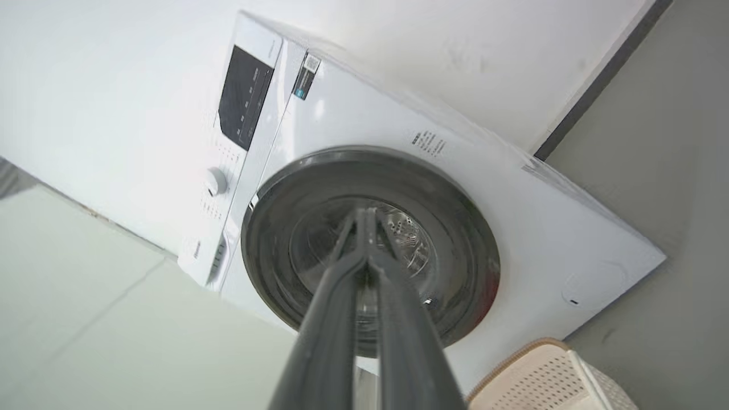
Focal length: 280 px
Determine whether the surface at column 332, row 203 or the surface at column 270, row 65 is closer to the camera. Return JSON.
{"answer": "surface at column 270, row 65"}
In terms of distance from the camera, does the surface at column 375, row 94 exceed the surface at column 259, row 289? Return JSON.
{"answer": false}
Give me the range from the camera to the surface at column 254, row 291. Report lengths in cm. Return JSON.
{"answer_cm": 64.0}
Distance from camera to the surface at column 476, row 364: does it exceed 30 centimeters? Return JSON.
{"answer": true}
